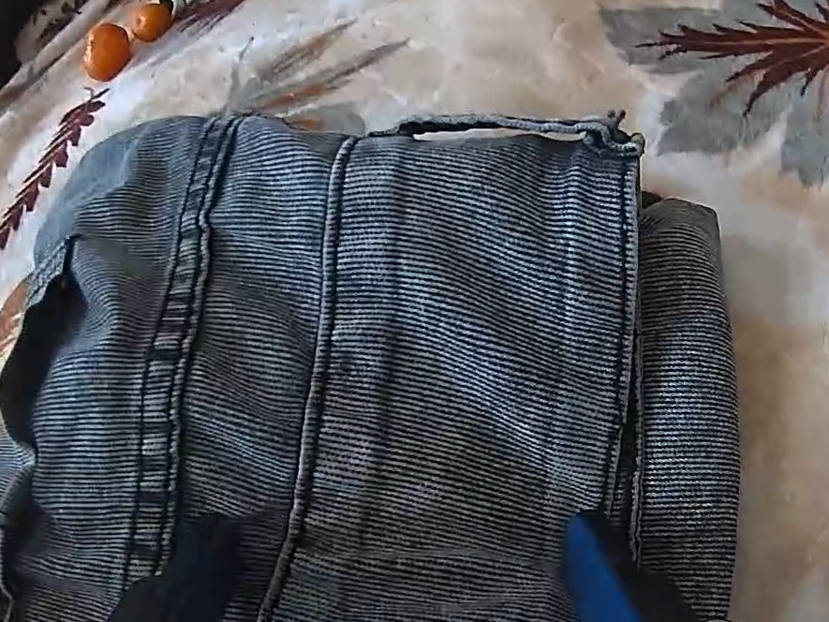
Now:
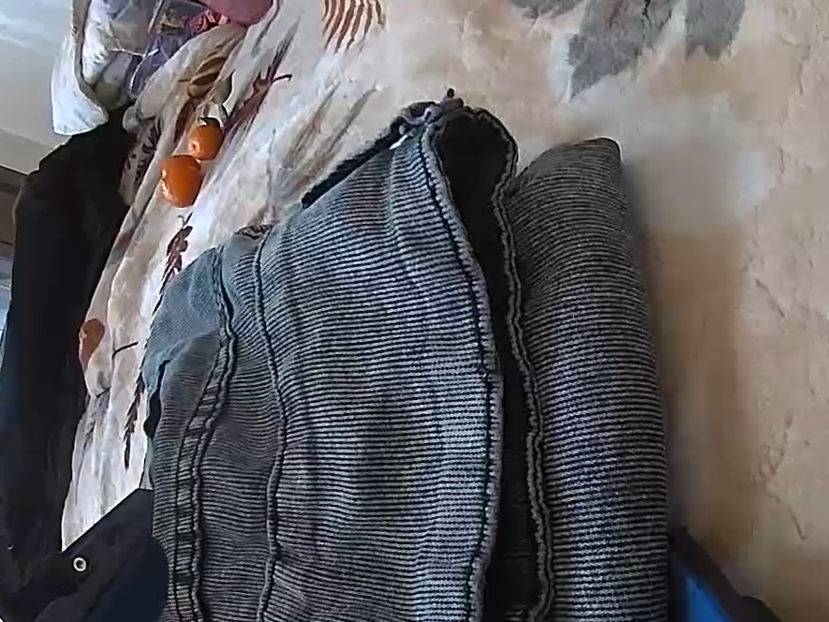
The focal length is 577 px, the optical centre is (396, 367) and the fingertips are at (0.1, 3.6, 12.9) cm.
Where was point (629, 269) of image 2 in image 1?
[729, 338]
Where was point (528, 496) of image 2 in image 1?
[628, 523]
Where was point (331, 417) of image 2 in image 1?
[417, 400]
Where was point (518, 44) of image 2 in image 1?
[608, 78]
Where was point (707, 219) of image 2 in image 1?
[780, 314]
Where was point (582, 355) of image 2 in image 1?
[697, 408]
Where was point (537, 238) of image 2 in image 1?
[664, 284]
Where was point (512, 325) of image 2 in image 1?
[637, 367]
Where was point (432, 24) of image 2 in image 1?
[517, 15]
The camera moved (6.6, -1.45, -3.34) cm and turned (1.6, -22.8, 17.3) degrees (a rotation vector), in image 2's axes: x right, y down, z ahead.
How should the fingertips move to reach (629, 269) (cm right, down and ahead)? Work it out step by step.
Match in image 1: (729, 338)
Lens distortion: too large to triangulate
Depth ≈ 11.7 cm
Right of the camera ≈ 5.1 cm
Down from the camera ≈ -2.1 cm
Offset = (right, down, depth) - fingertips = (5.1, -2.1, 11.7) - (0.1, 3.6, 12.9) = (5.0, -5.7, -1.2) cm
Would the fingertips close on that exact spot? no
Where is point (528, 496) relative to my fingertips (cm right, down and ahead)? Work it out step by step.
Match in image 1: (628, 523)
Lens distortion: noticeable, but triangulation still works here
With the camera's turn undone = (628, 523) rotated by (-1.6, 22.8, -17.3) degrees = (1026, 450)
Shift in x = 1026 - 528 = 498 px
Pixels from centre = 1026 - 396 = 630 px
Depth = (focal length · move right - pixels from centre · move ahead) / shift = (577 · 6.6 - 630 · (-3.34)) / 498 = (3808.2 - (-2104.2)) / 498 = 5912.4 / 498 = 11.9 cm
Right of the camera ≈ 2.8 cm
Down from the camera ≈ 2.8 cm
Offset = (right, down, depth) - fingertips = (2.8, 2.8, 11.9) - (0.1, 3.6, 12.9) = (2.7, -0.8, -1.0) cm
Would the fingertips close on that exact spot? maybe
